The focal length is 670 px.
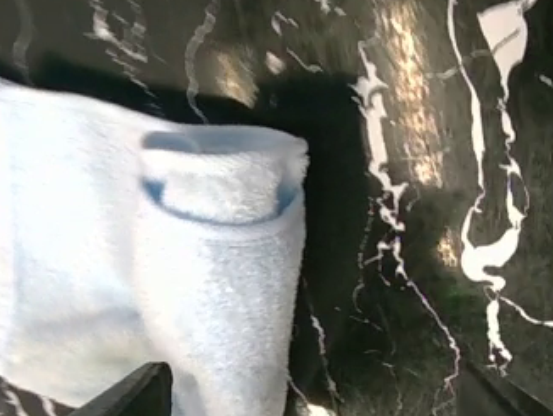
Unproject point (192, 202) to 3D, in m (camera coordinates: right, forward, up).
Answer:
(-0.027, 0.219, 0.001)

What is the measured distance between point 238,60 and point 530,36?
102 mm

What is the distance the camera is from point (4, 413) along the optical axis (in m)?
0.447

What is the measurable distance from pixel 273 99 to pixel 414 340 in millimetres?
107

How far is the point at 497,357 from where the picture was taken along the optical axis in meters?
0.242

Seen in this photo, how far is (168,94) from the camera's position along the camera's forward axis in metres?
0.270

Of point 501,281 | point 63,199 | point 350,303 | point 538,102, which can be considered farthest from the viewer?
point 63,199

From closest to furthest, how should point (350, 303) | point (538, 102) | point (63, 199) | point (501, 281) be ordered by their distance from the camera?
point (538, 102) → point (501, 281) → point (350, 303) → point (63, 199)

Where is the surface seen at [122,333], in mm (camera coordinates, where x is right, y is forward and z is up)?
(-73, 316, -60)

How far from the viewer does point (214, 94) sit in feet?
0.851

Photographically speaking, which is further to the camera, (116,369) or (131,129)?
(116,369)

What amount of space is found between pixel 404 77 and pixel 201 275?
9.4 cm

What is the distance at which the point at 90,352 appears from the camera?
12.91 inches

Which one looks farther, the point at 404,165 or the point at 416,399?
the point at 416,399

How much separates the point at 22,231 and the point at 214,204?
15.6 cm

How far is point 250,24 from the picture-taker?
9.47 inches

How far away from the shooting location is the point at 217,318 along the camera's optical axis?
0.777 feet

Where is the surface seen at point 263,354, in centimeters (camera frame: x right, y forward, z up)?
(-0.5, 24.6, -5.5)

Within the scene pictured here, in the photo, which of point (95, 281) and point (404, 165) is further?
point (95, 281)

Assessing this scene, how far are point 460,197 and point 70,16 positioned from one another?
16.9cm

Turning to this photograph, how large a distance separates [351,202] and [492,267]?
5.6 centimetres

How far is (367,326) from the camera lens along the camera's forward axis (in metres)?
0.267

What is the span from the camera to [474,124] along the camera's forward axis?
21.4 centimetres
